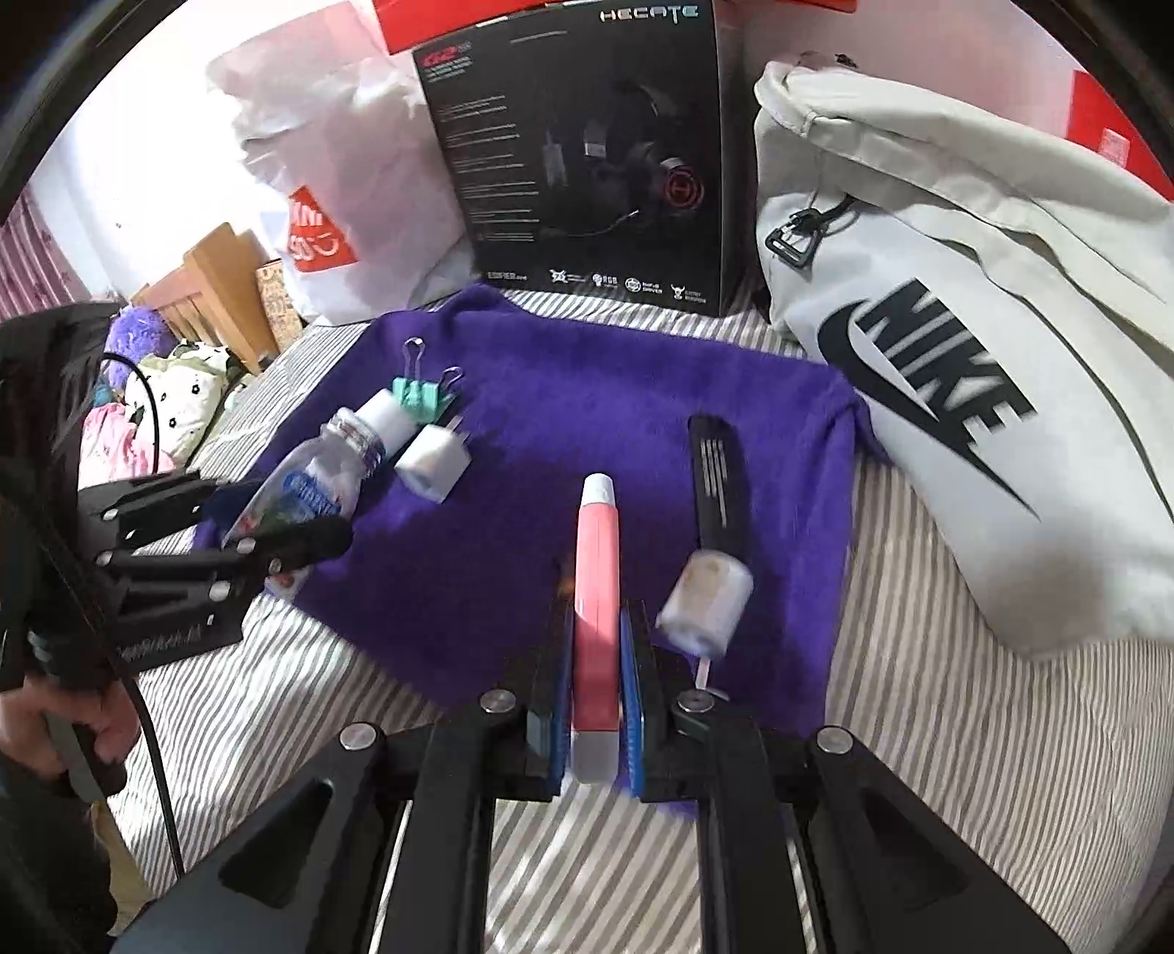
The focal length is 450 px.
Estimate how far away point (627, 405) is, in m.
0.253
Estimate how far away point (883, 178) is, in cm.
14.6
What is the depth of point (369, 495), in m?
0.246
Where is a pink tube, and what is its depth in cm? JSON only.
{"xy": [599, 580], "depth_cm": 11.7}
